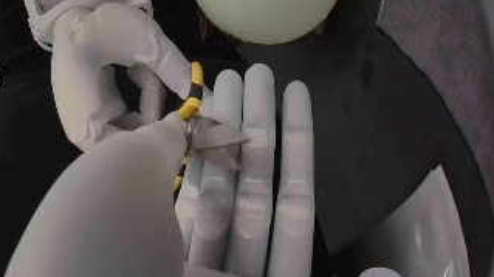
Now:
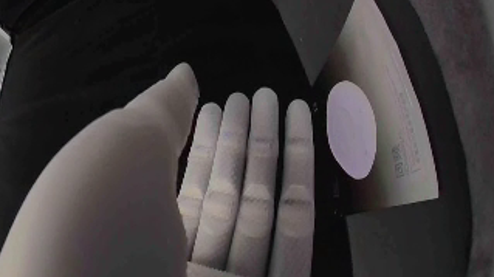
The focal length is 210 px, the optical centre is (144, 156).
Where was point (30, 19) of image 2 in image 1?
[23, 65]
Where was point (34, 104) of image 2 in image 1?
[2, 155]
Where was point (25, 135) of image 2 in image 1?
out of view
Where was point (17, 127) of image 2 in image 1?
out of view
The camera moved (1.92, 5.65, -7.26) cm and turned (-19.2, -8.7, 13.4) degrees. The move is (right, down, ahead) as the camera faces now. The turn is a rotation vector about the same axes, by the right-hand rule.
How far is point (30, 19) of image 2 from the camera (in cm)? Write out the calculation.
In image 1: (23, 65)
Lens distortion: too large to triangulate
Depth by eye ≈ 129.6 cm
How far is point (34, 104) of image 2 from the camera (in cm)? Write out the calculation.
In image 1: (2, 155)
Lens distortion: too large to triangulate
Depth by eye ≈ 100.9 cm
